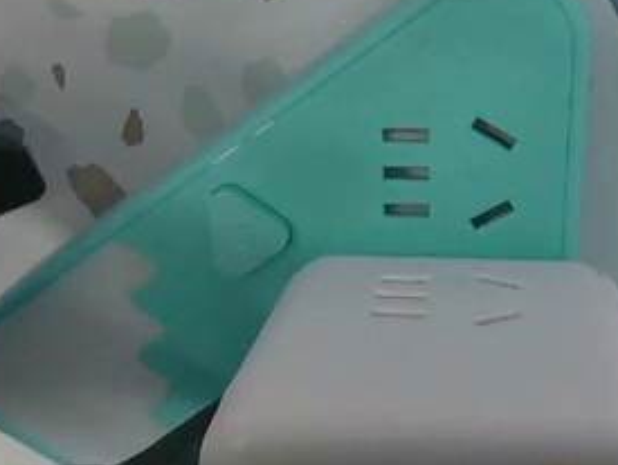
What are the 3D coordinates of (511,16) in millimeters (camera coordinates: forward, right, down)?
(132, 30, -32)

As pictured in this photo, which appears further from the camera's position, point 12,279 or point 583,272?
point 12,279

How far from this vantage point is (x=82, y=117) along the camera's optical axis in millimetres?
210

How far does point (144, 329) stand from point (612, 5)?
0.103 m

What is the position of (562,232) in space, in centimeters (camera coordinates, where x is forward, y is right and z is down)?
(14.2, 4.2, 0.0)

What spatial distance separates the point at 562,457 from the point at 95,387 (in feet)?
0.343

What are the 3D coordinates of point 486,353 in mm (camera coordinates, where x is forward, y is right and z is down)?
(111, 23, 15)

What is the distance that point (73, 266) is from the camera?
0.165 meters

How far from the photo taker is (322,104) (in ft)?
0.471

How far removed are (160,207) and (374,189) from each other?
37 millimetres

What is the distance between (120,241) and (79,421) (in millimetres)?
40

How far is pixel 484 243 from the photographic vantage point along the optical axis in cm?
14.5

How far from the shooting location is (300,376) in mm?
109

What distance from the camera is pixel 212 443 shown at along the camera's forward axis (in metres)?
0.103

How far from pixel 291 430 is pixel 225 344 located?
6.4cm

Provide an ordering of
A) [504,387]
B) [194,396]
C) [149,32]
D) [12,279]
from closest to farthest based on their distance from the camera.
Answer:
[504,387], [194,396], [149,32], [12,279]

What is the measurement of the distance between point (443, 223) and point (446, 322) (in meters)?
0.029

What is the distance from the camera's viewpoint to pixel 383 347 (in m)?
0.115

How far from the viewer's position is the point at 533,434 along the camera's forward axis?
3.69 inches

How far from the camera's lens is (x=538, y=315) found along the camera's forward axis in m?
0.120

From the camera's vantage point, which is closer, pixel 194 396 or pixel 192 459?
pixel 192 459

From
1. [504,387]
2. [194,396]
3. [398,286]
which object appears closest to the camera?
[504,387]

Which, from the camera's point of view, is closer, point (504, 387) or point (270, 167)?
point (504, 387)
